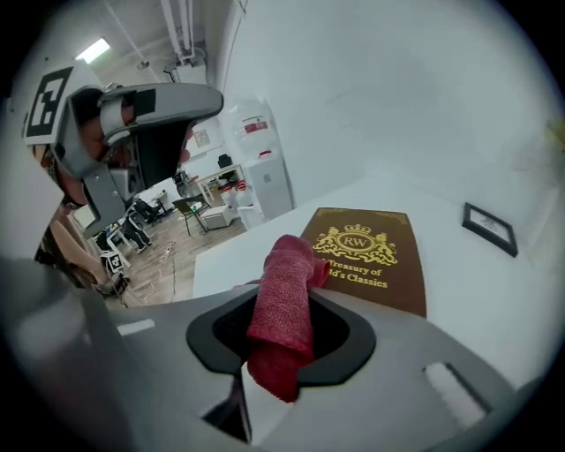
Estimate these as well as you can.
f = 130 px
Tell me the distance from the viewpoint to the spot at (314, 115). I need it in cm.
50.6 cm, roughly.

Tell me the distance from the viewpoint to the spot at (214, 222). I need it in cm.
190.8 cm, roughly.

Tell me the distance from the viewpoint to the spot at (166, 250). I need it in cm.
178.9 cm, roughly.

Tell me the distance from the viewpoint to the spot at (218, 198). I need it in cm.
333.3 cm, roughly.

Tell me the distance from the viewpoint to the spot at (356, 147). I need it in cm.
42.1 cm, roughly.

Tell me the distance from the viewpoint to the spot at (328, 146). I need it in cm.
53.6 cm, roughly.

